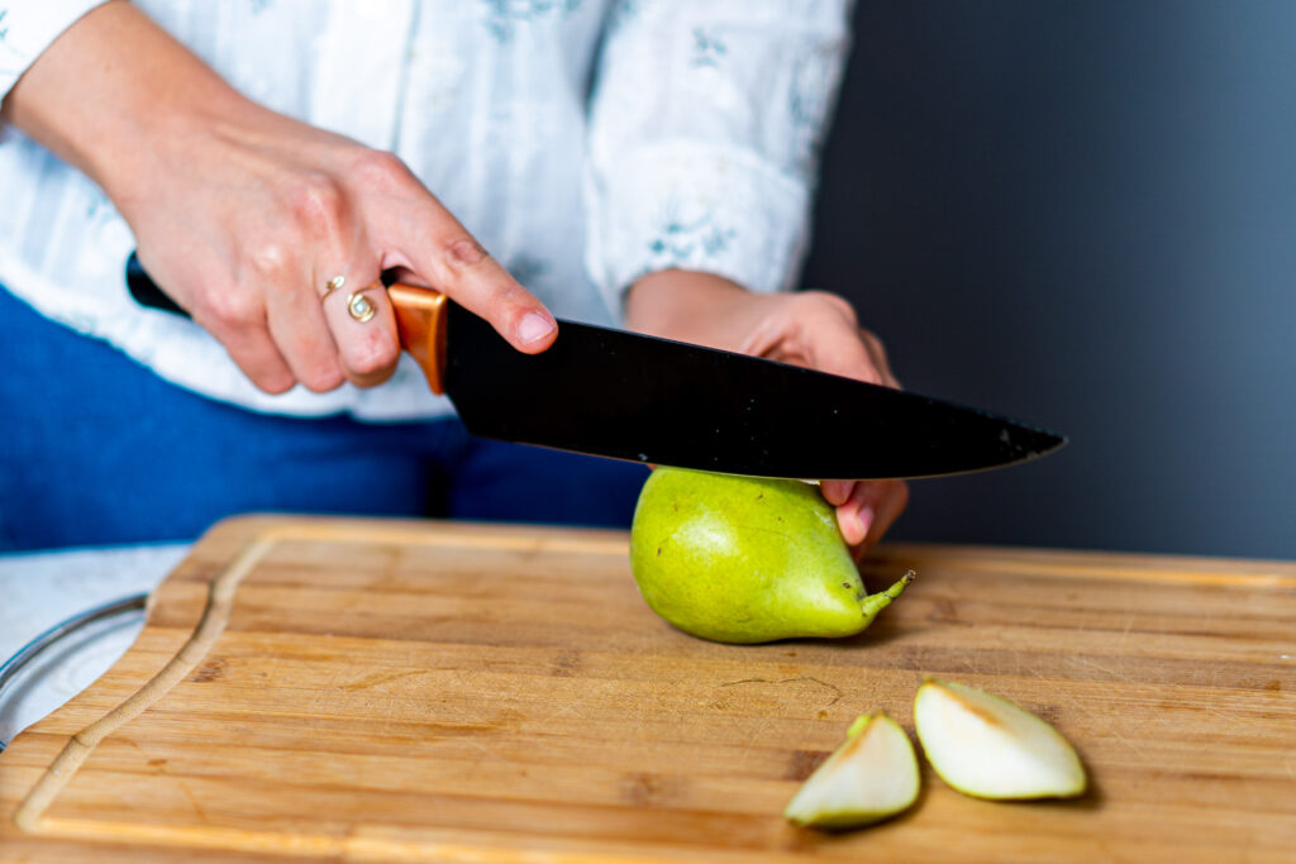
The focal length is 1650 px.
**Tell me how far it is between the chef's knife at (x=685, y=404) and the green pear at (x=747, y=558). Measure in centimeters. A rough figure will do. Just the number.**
7

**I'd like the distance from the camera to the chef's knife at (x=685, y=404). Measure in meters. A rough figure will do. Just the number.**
0.58

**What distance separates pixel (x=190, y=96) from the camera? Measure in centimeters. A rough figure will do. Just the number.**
60

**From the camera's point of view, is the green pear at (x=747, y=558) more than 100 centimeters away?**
no

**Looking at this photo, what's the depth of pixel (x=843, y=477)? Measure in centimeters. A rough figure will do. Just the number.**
57

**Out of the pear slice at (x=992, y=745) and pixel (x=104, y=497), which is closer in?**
pear slice at (x=992, y=745)

